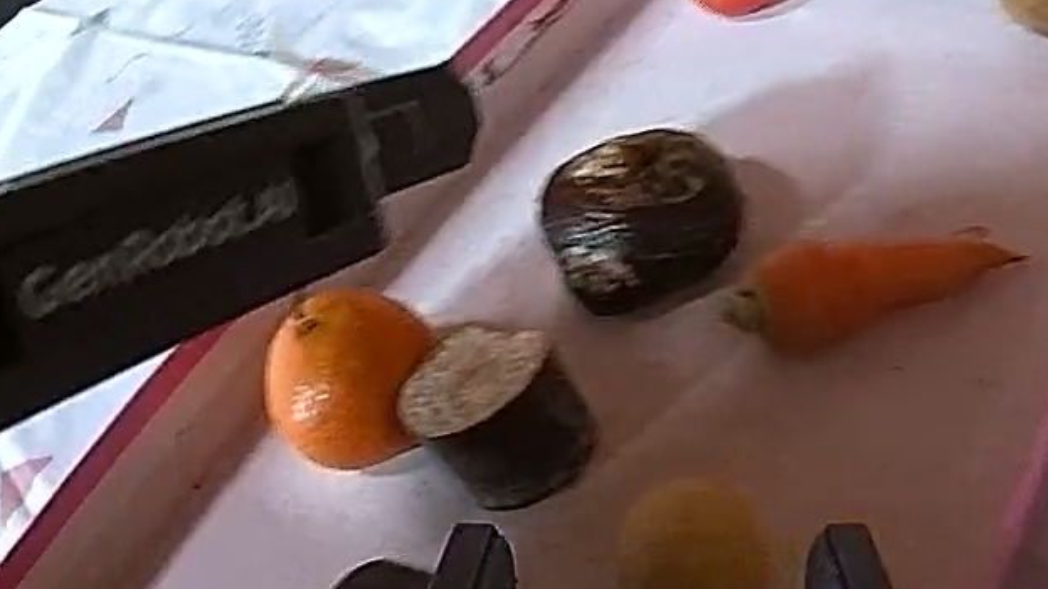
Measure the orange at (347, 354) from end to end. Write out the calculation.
Physical span ~ 3.9 cm
Endpoints: (325, 467), (361, 290)
Span in the image = sqrt((361 - 325)**2 + (467 - 290)**2) = 181 px
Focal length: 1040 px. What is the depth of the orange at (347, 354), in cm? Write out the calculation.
Distance from the camera = focal length * physical span / span in the image = 1040 * 3.9 / 181 = 22.4 cm
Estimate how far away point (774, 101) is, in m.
0.274
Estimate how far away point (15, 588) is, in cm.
20.1
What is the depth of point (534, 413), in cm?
19.6
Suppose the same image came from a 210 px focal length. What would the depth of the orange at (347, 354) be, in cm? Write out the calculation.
Distance from the camera = focal length * physical span / span in the image = 210 * 3.9 / 181 = 4.5 cm
